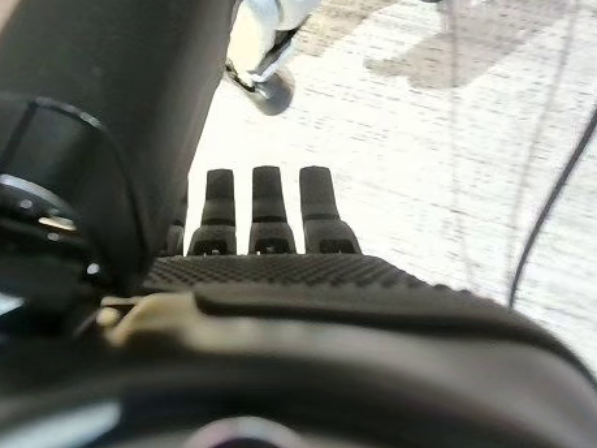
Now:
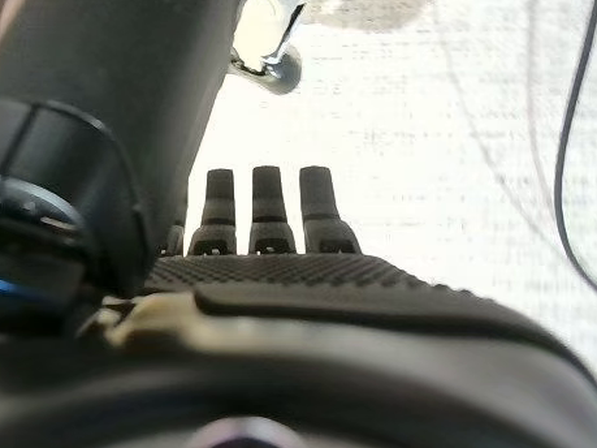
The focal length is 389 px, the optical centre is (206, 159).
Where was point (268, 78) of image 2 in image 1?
[257, 96]
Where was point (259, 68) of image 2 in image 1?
[249, 83]
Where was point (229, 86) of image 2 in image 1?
[222, 94]
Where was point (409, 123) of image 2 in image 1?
[379, 175]
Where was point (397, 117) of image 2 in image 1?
[369, 167]
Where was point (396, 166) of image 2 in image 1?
[355, 213]
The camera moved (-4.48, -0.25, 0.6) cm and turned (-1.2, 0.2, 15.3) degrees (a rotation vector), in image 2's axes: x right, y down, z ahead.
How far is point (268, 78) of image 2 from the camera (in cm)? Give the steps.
In image 1: (257, 96)
Lens distortion: small
Without the rotation = (257, 96) rotated by (1.2, -0.2, -15.3) degrees = (236, 77)
Parallax in x = 236 - 268 = -32 px
Pixels from centre = 236 - 206 = 30 px
Depth = (focal length × move right - pixels from centre × move ahead) / parallax = (389 × (-4.48) - 30 × 0.6) / (-32) = (-1742.72 - 18) / (-32) = -1760.72 / (-32) = 55.0 cm
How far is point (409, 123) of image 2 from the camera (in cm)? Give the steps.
In image 1: (379, 175)
Lens distortion: small
Without the rotation = (379, 175) rotated by (1.2, -0.2, -15.3) degrees = (375, 121)
Parallax in x = 375 - 409 = -34 px
Pixels from centre = 375 - 206 = 169 px
Depth = (focal length × move right - pixels from centre × move ahead) / parallax = (389 × (-4.48) - 169 × 0.6) / (-34) = (-1742.72 - 101.4) / (-34) = -1844.12 / (-34) = 54.2 cm
